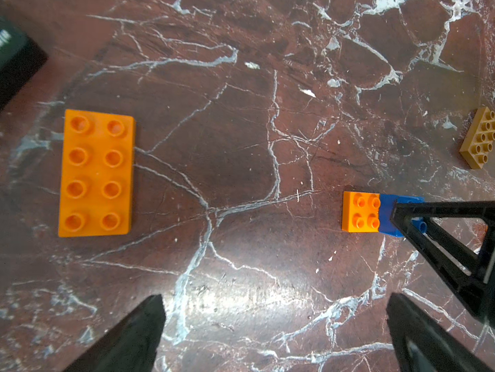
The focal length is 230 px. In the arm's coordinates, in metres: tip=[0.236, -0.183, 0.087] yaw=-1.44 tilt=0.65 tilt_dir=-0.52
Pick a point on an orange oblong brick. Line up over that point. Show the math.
Orange oblong brick: pixel (481, 135)
Where the gripper would land: (229, 252)
Error right in the image: about 0.281 m
Error up in the image: about 0.094 m
Image right, in the arm's axes = (cos(yaw), sin(yaw)) = (cos(-1.44), sin(-1.44)) = (0.130, -0.991)
Image up, in the arm's axes = (-sin(yaw), cos(yaw)) = (0.991, 0.130)
Move = error right * image right + error up * image up = 0.281 * (0.130, -0.991) + 0.094 * (0.991, 0.130) = (0.130, -0.266) m
New position = tip + move = (0.236, -0.183) + (0.130, -0.266) = (0.366, -0.449) m
Length of the move = sqrt(0.130^2 + (-0.266)^2) = 0.296 m
Lined up before moving (within 0.02 m)? 0.296 >= 0.02, so no
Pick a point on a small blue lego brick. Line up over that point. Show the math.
Small blue lego brick: pixel (387, 228)
Where the gripper would land: (229, 252)
Error right in the image: about 0.131 m
Error up in the image: about 0.008 m
Image right, in the arm's axes = (cos(yaw), sin(yaw)) = (cos(-1.44), sin(-1.44)) = (0.130, -0.991)
Image up, in the arm's axes = (-sin(yaw), cos(yaw)) = (0.991, 0.130)
Move = error right * image right + error up * image up = 0.131 * (0.130, -0.991) + 0.008 * (0.991, 0.130) = (0.025, -0.129) m
New position = tip + move = (0.236, -0.183) + (0.025, -0.129) = (0.261, -0.312) m
Length of the move = sqrt(0.025^2 + (-0.129)^2) = 0.131 m
Lined up before moving (within 0.02 m)? 0.131 >= 0.02, so no
